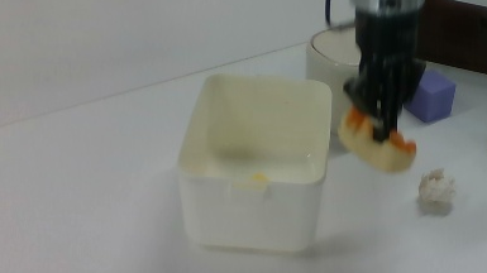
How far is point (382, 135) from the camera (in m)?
0.946
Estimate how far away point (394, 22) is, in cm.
86.5
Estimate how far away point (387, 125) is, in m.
0.943
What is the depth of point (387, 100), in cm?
91.7
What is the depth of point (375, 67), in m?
0.891
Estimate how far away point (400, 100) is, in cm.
94.4
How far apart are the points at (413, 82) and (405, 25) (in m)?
0.108
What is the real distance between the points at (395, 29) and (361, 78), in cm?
7.3
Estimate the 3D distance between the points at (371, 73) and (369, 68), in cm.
0.6
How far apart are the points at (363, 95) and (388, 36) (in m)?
0.074
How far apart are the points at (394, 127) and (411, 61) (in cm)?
8.5
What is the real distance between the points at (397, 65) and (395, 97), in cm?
4.4
